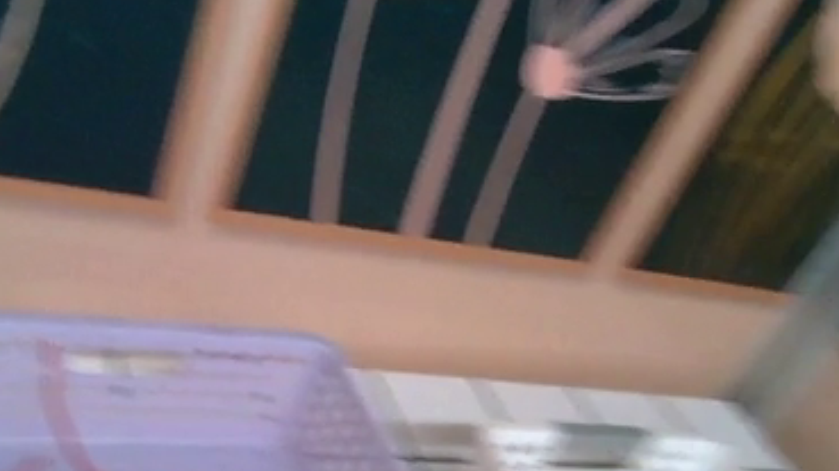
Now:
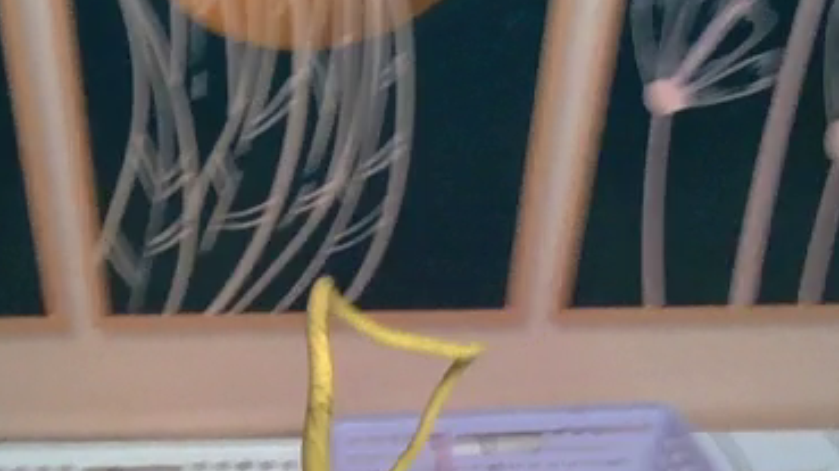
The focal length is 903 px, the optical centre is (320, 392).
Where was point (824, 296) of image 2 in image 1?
[494, 240]
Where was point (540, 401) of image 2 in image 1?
[183, 316]
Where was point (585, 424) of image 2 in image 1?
[233, 349]
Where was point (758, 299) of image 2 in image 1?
[432, 231]
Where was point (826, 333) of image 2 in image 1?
[490, 279]
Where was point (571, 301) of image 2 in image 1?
[234, 201]
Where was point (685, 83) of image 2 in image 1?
out of view
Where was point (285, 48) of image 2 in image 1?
out of view
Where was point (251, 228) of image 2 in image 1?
out of view
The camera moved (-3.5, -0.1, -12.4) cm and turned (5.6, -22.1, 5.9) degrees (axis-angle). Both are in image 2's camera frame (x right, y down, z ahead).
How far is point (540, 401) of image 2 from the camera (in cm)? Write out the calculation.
Match in image 1: (183, 316)
Lens distortion: small
With the camera's turn undone = (183, 316) rotated by (-5.6, 22.1, -5.9) degrees = (533, 401)
Shift in x = 533 - 540 = -7 px, too small to triangulate
Depth ≈ 74.5 cm
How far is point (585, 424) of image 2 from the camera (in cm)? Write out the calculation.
Match in image 1: (233, 349)
Lens distortion: small
With the camera's turn undone = (233, 349) rotated by (-5.6, 22.1, -5.9) degrees = (589, 429)
Shift in y = 429 - 424 = 5 px, too small to triangulate
Depth ≈ 63.7 cm
